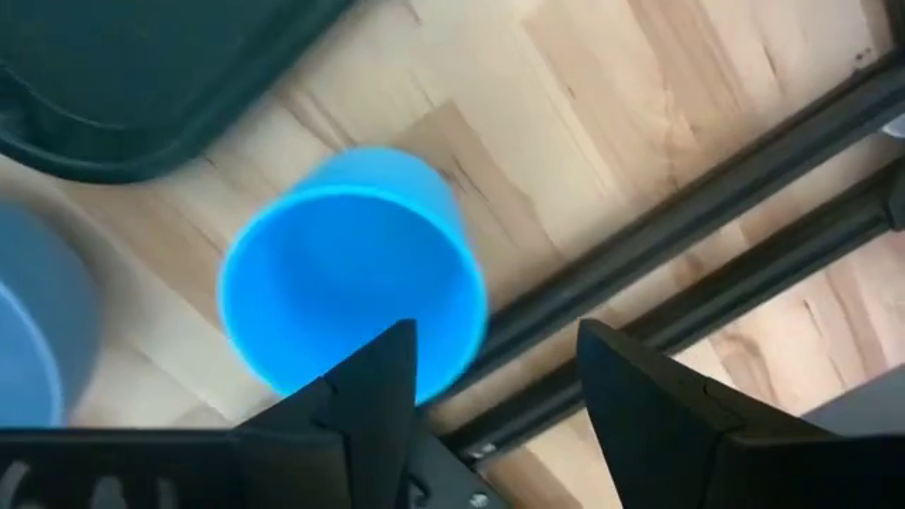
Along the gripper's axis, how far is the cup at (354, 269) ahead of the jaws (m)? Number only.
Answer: 0.125
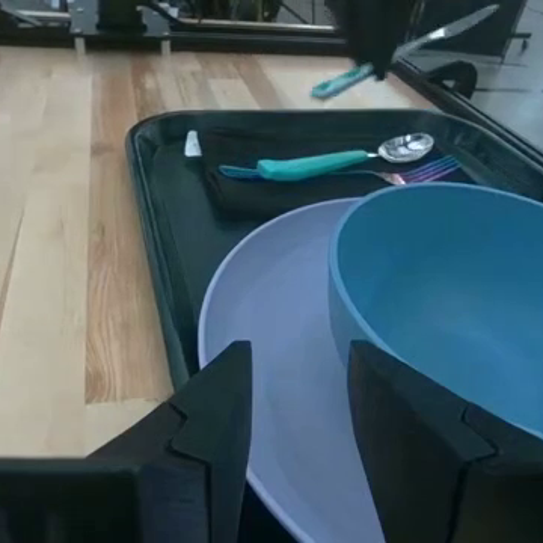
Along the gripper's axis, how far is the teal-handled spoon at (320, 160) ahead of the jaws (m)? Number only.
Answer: 0.328
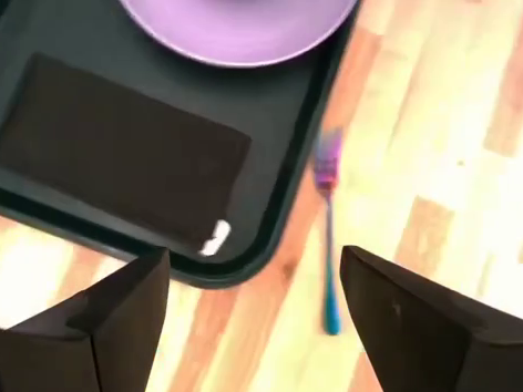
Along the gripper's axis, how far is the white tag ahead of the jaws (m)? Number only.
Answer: 0.212
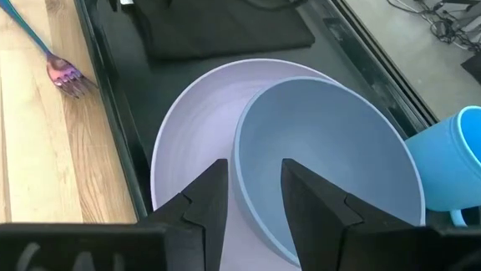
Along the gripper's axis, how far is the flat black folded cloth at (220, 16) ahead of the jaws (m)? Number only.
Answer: 0.291
